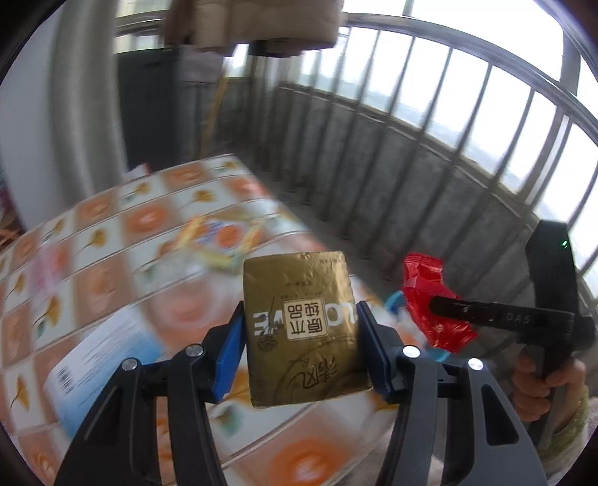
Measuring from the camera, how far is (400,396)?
60 mm

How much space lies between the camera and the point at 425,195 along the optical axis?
0.762 m

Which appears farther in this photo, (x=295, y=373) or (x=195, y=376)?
(x=295, y=373)

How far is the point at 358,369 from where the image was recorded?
0.088 m

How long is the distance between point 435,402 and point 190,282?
26.0cm

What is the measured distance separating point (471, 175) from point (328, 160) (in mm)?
672

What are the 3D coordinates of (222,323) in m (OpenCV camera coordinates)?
(-0.080, 0.076, 0.222)

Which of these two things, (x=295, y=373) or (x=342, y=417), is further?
(x=342, y=417)

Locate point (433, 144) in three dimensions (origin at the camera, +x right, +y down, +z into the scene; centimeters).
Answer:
(46.7, -36.6, 63.9)

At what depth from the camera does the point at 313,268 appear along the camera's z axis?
11.1cm

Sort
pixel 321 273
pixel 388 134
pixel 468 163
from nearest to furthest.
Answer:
pixel 321 273 → pixel 468 163 → pixel 388 134

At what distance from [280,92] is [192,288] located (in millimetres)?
1275

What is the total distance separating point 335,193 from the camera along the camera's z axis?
3.593 feet

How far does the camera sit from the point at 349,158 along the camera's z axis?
958mm

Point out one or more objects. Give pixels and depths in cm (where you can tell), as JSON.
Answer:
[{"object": "gold tissue pack", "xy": [303, 329], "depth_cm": 9.5}, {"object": "table", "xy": [112, 239], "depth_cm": 25.7}, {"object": "metal railing", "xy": [449, 150], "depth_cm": 59.7}, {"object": "blue-white box", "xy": [108, 359]}, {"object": "colourful wrapper", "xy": [221, 239], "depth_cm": 30.3}]

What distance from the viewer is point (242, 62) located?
1.105 m

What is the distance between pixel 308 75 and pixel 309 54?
0.390 ft

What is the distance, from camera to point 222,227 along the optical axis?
0.320 m
